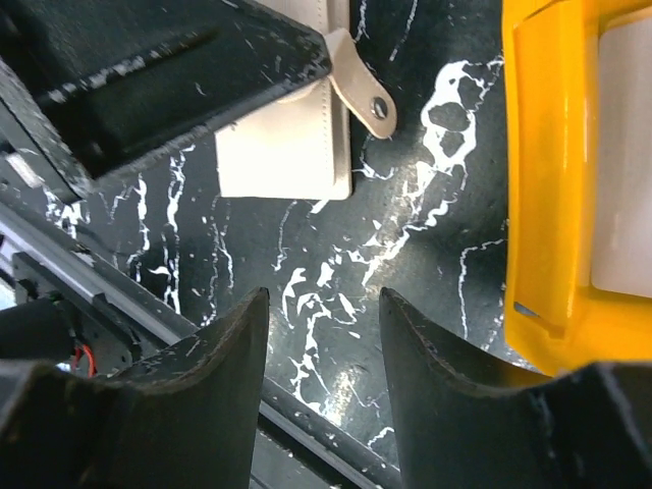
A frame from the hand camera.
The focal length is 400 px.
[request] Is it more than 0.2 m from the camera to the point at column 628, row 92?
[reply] No.
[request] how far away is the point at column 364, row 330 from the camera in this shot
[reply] Roughly 21.0 cm from the viewpoint.
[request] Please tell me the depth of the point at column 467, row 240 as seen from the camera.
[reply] It's roughly 17.2 cm from the lens.
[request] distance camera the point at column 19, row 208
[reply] About 39.4 cm from the camera.
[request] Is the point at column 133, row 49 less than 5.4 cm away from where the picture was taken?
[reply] No.
